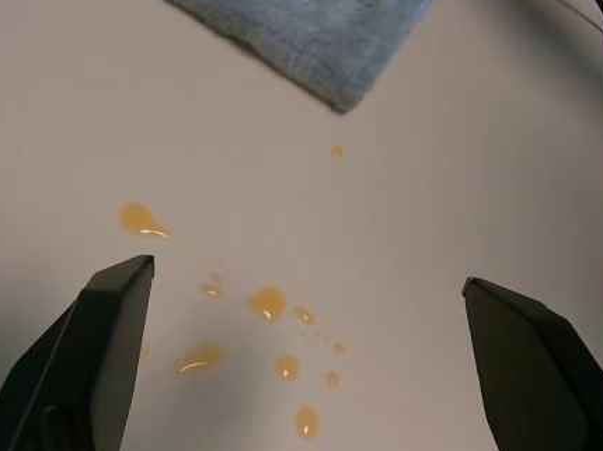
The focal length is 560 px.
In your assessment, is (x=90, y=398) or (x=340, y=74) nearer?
(x=90, y=398)

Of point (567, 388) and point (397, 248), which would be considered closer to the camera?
point (567, 388)

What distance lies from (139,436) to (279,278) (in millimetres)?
80

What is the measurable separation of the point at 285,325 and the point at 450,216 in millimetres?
108

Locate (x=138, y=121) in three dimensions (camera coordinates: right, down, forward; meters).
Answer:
(-0.068, -0.043, 0.228)

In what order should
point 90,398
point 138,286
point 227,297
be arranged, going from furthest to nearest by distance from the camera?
point 227,297 > point 138,286 > point 90,398

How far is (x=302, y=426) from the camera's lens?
0.649 ft

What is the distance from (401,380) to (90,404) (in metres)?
0.166

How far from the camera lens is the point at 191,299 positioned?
0.668ft

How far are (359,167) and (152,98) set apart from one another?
0.099 meters

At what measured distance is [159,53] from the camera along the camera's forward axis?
0.809ft

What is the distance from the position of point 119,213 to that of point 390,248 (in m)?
0.118

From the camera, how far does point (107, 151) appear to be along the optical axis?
8.52 inches

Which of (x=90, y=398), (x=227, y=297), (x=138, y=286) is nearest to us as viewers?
(x=90, y=398)

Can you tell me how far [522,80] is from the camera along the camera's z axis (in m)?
0.349

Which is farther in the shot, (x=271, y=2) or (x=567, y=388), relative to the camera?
(x=271, y=2)

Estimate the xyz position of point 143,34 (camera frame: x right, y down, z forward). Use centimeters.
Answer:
(-7.1, -8.5, 24.8)

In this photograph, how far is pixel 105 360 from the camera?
0.276 ft

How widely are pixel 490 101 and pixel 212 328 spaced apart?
0.217m

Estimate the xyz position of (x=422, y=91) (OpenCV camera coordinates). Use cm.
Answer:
(6.4, -7.1, 30.6)

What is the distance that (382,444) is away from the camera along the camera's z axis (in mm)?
205

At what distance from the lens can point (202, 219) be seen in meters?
0.220

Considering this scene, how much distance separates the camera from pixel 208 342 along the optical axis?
19.9 centimetres
